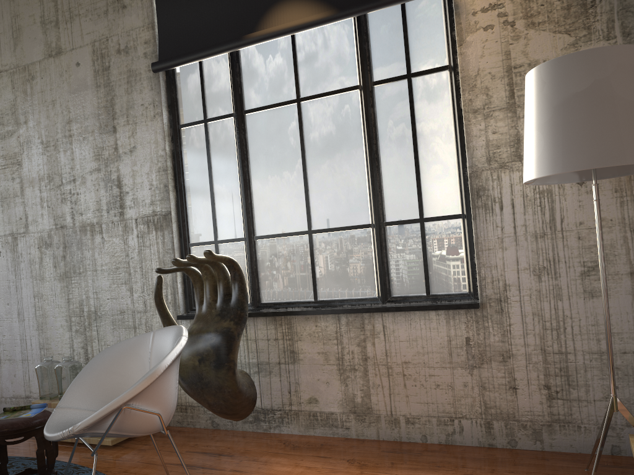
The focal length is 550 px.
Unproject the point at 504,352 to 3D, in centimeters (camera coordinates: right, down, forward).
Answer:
(124, 65, 362)

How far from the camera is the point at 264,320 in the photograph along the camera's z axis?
4.38 m

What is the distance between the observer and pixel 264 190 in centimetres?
446

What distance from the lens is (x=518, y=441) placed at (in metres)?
3.60

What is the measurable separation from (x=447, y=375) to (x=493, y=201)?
122 cm

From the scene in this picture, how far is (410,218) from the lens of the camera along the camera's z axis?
3.96 metres

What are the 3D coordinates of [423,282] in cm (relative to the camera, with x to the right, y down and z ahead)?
(77, 20, 394)

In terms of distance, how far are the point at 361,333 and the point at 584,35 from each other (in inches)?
95.5

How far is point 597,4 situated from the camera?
332cm

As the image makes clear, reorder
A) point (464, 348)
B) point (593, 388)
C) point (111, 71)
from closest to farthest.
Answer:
point (593, 388) → point (464, 348) → point (111, 71)

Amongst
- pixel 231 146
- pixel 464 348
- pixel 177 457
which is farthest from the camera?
pixel 231 146

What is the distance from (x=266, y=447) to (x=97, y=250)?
2.46 m

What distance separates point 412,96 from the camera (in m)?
3.92

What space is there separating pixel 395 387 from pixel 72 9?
448cm

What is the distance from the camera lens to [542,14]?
3.45 m

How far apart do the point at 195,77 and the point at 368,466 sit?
340 cm

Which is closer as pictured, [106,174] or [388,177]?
[388,177]

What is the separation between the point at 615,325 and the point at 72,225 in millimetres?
4607

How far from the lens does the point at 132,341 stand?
351 cm

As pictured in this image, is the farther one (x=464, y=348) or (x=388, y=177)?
(x=388, y=177)

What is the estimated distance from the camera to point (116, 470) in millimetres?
3844

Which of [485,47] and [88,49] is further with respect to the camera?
[88,49]

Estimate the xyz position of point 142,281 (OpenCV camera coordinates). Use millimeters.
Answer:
(-1561, 237, 4897)
